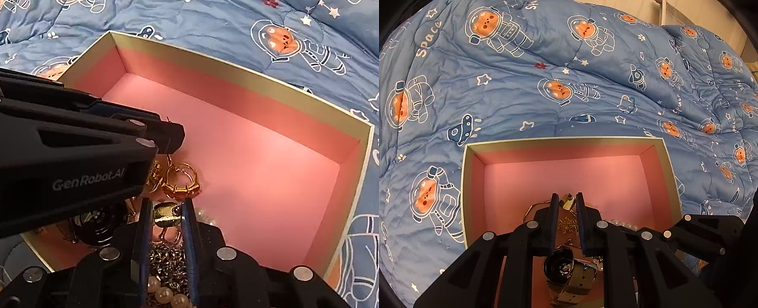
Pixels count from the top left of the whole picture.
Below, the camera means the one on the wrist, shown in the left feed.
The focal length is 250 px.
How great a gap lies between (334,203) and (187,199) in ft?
0.286

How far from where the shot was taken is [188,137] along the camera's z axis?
0.177 metres

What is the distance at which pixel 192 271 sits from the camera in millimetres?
79

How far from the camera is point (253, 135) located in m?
0.171

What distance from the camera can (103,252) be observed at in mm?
79

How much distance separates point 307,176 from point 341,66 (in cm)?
17.5

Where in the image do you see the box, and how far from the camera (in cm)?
(367, 138), 11.1 cm

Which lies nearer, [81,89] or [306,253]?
[306,253]

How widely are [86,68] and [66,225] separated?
11.7 centimetres

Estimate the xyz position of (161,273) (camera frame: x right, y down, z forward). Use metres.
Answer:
(-0.014, 0.067, 0.130)

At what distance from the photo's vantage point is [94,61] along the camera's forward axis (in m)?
0.179

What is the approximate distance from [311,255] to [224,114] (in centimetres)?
11.4

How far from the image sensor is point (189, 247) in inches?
3.55

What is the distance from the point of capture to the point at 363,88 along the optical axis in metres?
0.226

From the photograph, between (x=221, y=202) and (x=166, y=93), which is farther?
(x=166, y=93)

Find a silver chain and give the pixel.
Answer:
(166, 261)

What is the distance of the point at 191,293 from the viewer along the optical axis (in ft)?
0.241

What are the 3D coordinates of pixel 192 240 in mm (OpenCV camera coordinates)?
(2, 33, 93)

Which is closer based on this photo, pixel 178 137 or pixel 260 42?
pixel 178 137
